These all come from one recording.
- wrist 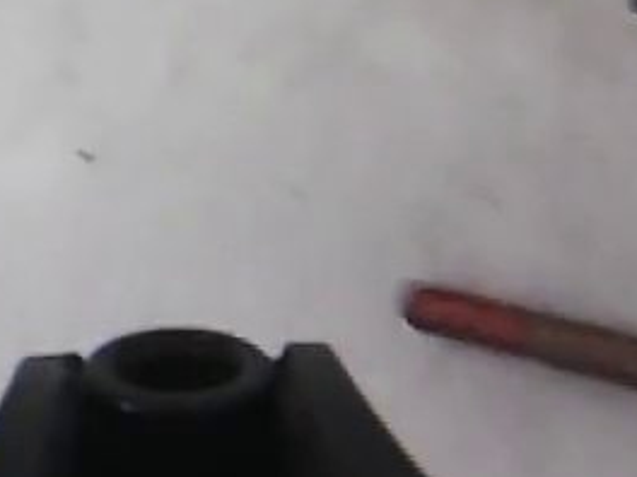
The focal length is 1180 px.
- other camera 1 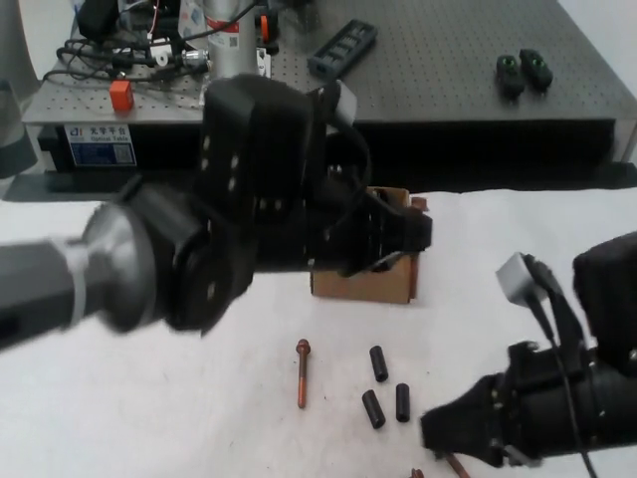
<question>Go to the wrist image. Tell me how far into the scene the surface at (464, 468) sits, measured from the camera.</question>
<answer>It's 22.4 centimeters away.</answer>
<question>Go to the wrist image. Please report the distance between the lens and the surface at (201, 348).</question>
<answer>Its depth is about 11.7 centimeters.</answer>
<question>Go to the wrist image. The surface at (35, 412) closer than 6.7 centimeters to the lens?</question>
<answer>no</answer>
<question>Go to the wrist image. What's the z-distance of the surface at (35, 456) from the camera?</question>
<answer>Maybe 9.5 centimeters.</answer>
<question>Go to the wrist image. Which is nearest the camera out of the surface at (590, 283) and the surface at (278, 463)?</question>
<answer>The surface at (278, 463) is closest.</answer>
